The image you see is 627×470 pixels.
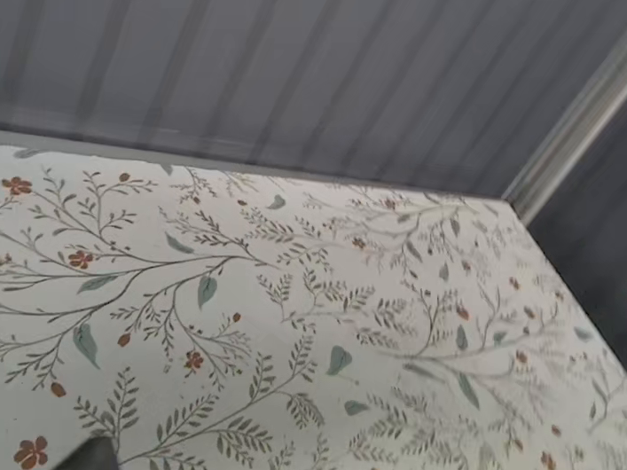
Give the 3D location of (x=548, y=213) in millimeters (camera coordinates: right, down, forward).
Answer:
(346, -29, 836)

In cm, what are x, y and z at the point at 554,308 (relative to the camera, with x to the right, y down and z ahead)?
(29.3, 8.1, 70.2)

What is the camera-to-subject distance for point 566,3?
0.629 m

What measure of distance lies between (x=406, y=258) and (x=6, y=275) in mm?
360

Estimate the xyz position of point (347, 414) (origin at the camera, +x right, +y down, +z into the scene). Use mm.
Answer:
(31, 123, 481)

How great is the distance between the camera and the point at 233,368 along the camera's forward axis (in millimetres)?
467

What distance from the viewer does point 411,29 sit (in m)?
0.593

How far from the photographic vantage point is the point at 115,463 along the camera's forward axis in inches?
4.28

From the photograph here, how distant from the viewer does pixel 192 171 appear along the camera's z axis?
0.585 m

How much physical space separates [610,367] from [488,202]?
0.248 meters

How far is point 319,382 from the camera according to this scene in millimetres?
491

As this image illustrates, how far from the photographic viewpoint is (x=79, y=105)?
1.815 feet

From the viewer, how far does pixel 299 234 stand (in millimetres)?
592

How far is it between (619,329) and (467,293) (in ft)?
0.806

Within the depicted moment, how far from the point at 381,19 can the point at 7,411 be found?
0.415 metres

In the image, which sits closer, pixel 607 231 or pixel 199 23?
pixel 199 23

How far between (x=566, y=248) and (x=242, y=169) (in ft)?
1.550

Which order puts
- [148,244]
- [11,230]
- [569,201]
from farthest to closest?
[569,201]
[148,244]
[11,230]

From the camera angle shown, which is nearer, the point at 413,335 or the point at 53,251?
the point at 53,251

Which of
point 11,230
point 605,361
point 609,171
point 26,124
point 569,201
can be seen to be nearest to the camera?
point 11,230

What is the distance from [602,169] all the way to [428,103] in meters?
0.277

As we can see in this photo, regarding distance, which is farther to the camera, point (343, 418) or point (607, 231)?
point (607, 231)

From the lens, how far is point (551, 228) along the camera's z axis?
0.832m
